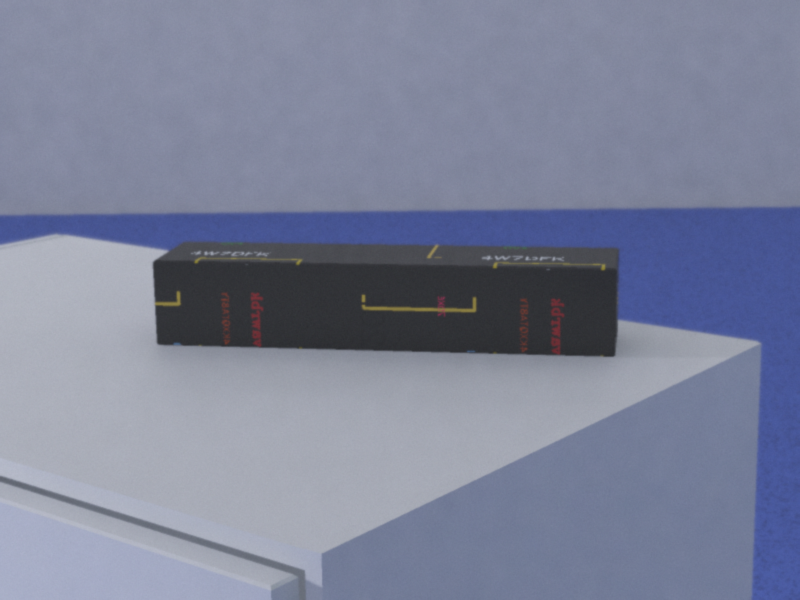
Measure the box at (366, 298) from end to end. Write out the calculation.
Physical span ≈ 20.6 cm
Endpoints: (154, 295), (617, 302)
Apparent span = √((617 − 154)² + (302 − 295)²) = 463 px
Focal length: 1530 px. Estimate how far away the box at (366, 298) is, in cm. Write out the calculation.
Depth = focal length × physical span / apparent span = 1530 × 20.6 / 463 = 68.1 cm
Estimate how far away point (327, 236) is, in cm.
404.2
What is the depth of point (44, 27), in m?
4.33
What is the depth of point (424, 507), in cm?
48.6
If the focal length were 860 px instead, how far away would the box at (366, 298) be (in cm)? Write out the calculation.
Depth = focal length × physical span / apparent span = 860 × 20.6 / 463 = 38.3 cm
